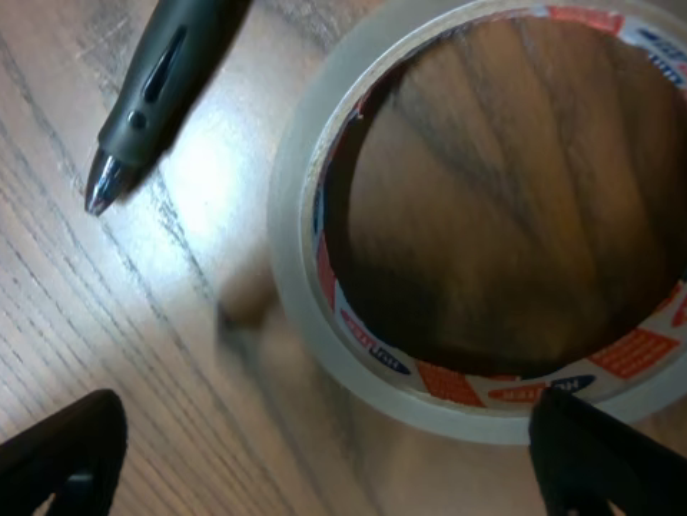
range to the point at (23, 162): 10.6 centimeters
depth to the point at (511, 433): 10.2 centimeters
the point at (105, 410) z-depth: 8.6 centimeters
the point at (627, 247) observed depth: 9.4 centimeters
